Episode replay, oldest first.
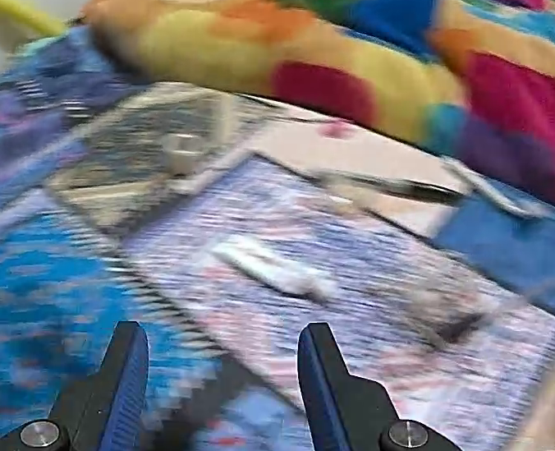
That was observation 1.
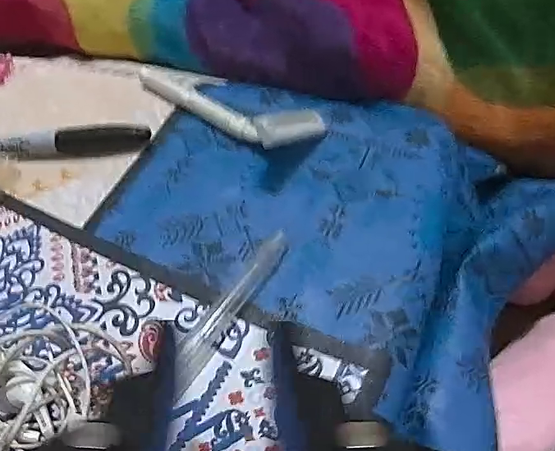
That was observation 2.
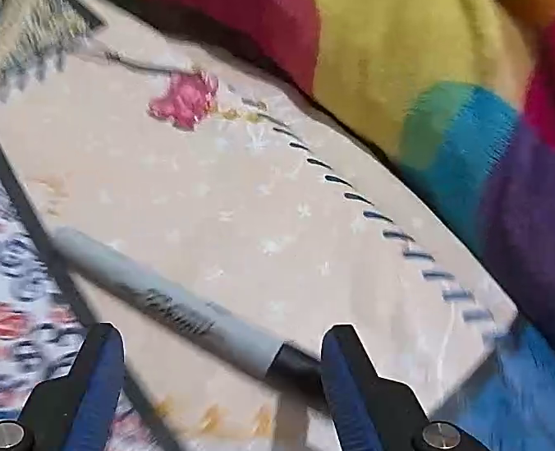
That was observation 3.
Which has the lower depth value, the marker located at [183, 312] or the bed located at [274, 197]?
marker
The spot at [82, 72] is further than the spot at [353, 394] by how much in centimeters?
13.0
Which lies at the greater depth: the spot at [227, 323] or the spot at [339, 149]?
spot at [339, 149]
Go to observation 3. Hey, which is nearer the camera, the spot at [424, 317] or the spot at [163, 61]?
spot at [424, 317]
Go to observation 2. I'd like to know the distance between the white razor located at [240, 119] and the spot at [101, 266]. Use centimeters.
9.0
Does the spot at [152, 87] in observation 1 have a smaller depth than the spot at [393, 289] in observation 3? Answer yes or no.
no
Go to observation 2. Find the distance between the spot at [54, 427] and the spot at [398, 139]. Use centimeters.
18.4
